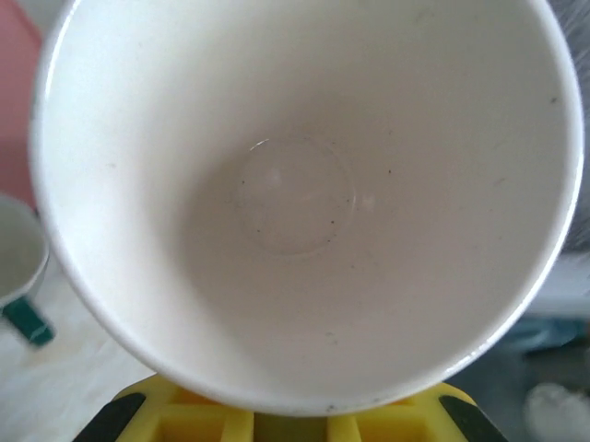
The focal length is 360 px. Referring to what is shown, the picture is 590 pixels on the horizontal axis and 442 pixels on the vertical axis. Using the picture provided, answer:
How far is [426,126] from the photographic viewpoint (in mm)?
89

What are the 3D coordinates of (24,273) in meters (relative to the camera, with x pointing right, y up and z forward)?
(-0.189, -0.035, 0.257)

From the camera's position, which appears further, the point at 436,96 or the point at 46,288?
the point at 46,288

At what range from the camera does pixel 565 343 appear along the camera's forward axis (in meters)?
0.70

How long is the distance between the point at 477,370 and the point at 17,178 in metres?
0.74

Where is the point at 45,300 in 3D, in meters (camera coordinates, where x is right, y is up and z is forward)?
(-0.230, -0.072, 0.339)

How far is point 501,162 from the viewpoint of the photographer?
71mm

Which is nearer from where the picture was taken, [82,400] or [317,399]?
[317,399]

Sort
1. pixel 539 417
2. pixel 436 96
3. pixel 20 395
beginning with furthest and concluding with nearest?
pixel 539 417, pixel 20 395, pixel 436 96

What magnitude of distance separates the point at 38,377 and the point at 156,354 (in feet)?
1.15

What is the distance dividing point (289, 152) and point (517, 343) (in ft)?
2.64

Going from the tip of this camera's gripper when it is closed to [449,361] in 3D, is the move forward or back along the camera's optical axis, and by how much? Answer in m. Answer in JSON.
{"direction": "back", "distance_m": 0.042}

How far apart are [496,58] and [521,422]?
0.81 metres

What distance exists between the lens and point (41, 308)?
0.34m

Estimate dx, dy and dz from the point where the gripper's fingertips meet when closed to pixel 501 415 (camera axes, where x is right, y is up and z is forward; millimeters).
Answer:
(375, -305, 541)

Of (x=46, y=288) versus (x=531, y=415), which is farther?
(x=531, y=415)

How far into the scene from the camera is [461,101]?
79 millimetres

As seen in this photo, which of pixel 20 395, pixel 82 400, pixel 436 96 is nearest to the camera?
pixel 436 96

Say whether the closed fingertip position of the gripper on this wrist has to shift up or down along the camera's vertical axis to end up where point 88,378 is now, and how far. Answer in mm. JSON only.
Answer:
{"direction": "down", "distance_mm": 110}

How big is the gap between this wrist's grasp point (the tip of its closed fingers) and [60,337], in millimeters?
330

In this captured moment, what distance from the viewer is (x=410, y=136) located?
3.73 inches

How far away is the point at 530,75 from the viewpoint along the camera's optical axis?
65 mm

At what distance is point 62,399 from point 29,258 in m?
0.14

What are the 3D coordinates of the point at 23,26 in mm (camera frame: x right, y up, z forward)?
(-311, 232, 421)

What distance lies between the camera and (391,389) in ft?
0.17

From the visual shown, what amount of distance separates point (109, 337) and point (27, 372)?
0.07 m

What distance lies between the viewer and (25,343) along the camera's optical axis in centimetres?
31.9
